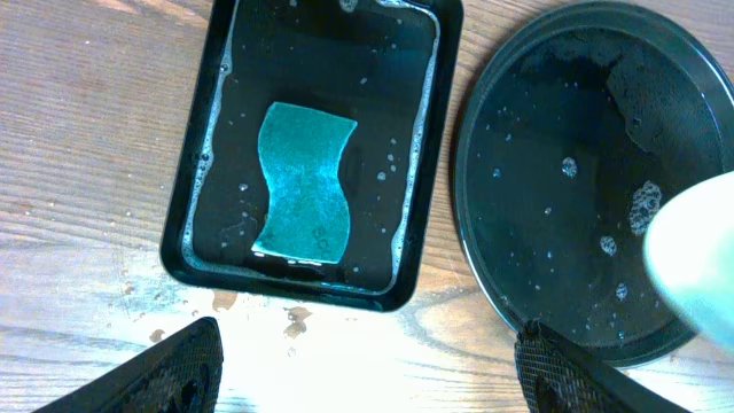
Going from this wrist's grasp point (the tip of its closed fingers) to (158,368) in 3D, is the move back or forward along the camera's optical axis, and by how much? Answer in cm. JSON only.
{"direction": "back", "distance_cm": 2.7}

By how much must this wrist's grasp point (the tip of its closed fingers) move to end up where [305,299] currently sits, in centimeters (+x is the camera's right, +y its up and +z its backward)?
(-5.1, -4.1, -20.6)

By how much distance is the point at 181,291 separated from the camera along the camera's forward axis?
0.29 metres

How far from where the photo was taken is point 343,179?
0.31m

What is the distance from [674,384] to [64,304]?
0.58m

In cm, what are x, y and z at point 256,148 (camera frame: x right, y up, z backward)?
(-9.1, 4.7, -29.7)

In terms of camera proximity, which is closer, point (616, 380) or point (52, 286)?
point (616, 380)

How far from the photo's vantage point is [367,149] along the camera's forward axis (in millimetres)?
319

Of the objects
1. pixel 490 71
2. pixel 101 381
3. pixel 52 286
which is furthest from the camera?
pixel 490 71

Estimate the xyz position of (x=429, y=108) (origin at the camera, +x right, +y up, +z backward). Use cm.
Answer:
(5.2, 8.8, -33.0)

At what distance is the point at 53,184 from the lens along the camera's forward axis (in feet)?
0.87

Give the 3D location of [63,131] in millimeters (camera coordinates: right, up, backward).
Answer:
(-223, 56, -268)

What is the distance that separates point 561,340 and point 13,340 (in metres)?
0.35

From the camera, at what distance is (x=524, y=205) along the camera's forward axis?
0.35 metres

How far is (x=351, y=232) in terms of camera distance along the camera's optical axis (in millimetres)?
314

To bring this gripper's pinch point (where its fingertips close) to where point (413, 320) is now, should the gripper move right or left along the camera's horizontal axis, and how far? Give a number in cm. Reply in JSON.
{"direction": "right", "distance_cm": 3.9}

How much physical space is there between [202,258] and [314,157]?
0.383ft

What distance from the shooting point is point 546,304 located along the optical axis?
1.174ft

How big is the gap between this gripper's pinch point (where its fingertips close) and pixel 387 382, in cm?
26.1

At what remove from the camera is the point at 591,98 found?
37.1 centimetres

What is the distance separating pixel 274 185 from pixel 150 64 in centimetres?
13.1

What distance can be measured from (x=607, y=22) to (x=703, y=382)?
1.331ft

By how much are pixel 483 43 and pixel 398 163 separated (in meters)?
0.14

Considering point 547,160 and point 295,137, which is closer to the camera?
point 295,137

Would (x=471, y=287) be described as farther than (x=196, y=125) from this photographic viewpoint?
Yes

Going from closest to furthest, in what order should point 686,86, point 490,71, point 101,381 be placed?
point 101,381, point 490,71, point 686,86

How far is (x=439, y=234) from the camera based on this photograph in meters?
0.34
